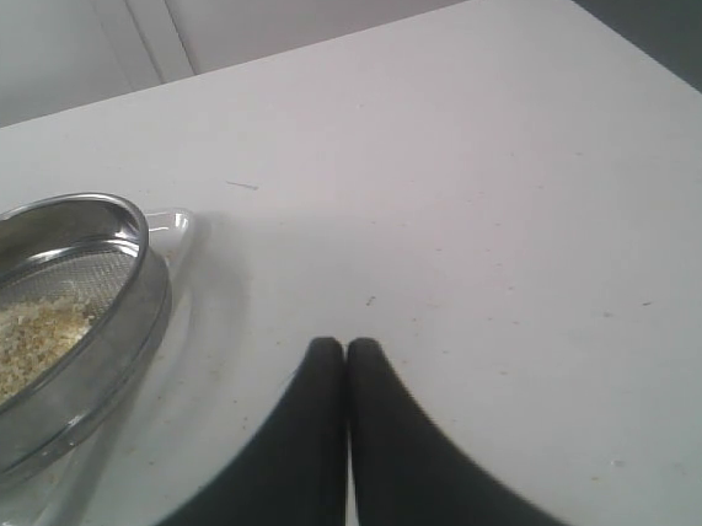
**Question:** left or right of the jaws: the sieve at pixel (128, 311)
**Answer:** Left.

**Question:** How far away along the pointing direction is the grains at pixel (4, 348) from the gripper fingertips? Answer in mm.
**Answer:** Approximately 205 mm.

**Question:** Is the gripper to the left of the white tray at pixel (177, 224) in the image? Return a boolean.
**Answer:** False

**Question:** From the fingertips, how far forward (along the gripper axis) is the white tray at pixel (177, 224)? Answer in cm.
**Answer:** Approximately 32.6 cm.

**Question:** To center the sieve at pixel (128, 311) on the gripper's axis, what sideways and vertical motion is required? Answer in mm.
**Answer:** Left 106 mm, then down 79 mm.

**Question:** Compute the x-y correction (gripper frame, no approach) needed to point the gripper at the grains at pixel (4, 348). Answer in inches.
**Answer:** Left 7.4 in, then down 4.5 in.

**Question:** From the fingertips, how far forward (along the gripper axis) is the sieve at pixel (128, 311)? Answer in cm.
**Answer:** Approximately 18.1 cm.

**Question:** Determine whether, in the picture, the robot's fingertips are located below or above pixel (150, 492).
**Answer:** Above.

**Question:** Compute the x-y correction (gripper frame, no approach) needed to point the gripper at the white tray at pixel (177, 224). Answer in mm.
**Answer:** Left 115 mm, then down 84 mm.

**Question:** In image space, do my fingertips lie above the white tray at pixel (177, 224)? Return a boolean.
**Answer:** False.

